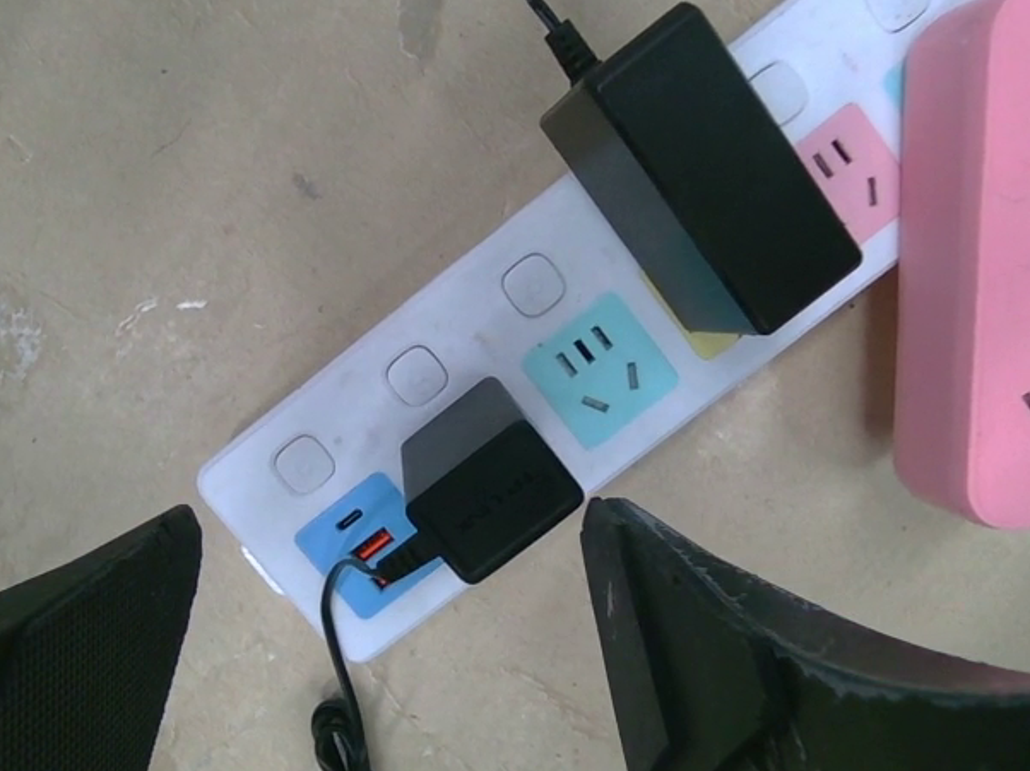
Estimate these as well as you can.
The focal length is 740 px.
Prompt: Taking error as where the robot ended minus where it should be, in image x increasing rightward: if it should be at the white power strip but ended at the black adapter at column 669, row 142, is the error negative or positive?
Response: Positive.

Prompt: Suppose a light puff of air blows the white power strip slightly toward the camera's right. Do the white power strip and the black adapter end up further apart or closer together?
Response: Closer together.

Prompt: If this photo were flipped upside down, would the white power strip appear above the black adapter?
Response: Yes.

